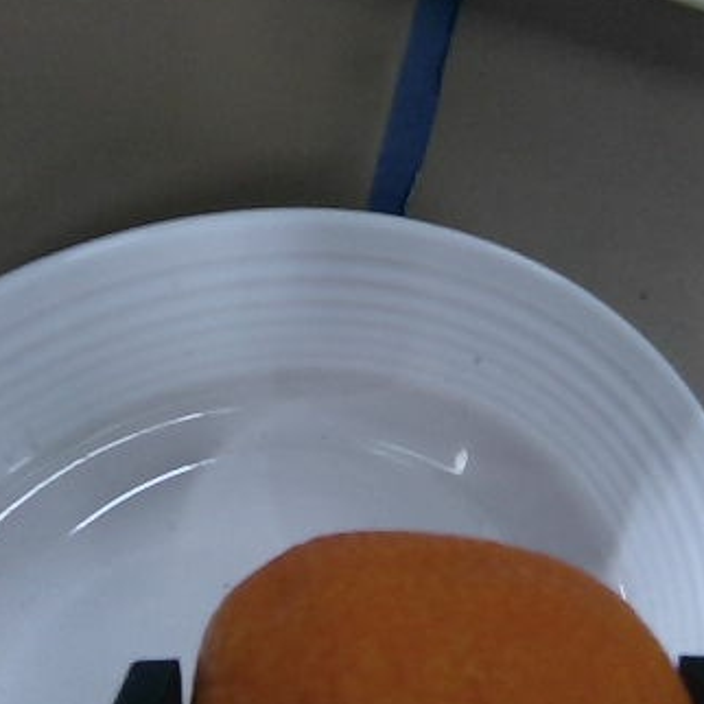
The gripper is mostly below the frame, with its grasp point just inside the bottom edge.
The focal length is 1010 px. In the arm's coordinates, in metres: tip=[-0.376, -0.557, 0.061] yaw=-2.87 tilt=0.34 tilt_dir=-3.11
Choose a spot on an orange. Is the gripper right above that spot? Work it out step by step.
Orange: at (433, 696)
Where the gripper would land: (305, 550)
Offset right in the picture ≈ -0.010 m, ignoring height (the point only appears right of the landing spot because of the viewpoint)
Offset up in the picture ≈ 0.018 m, ignoring height (the point only appears below the landing spot because of the viewpoint)
Picture right, in the arm's axes = (cos(yaw), sin(yaw)) = (cos(-2.87), sin(-2.87)) = (-0.963, -0.268)
Picture up, in the arm's axes = (-sin(yaw), cos(yaw)) = (0.268, -0.963)
Move = offset right · picture right + offset up · picture up = -0.010 · (-0.963, -0.268) + 0.018 · (0.268, -0.963) = (0.014, -0.015) m
New position = tip + move = (-0.376, -0.557) + (0.014, -0.015) = (-0.362, -0.572) m
Distance to move = √(0.014² + (-0.015)²) = 0.021 m
Lined up (within 0.02 m)? 0.021 ≥ 0.02, so no
